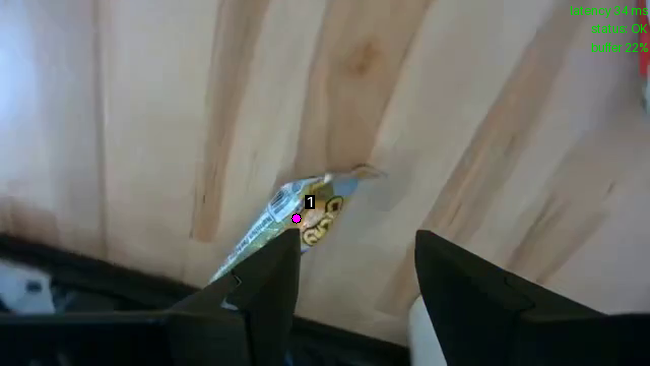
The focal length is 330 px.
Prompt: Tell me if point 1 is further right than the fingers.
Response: nope

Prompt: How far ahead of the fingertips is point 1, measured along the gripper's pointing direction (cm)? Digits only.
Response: 5.7

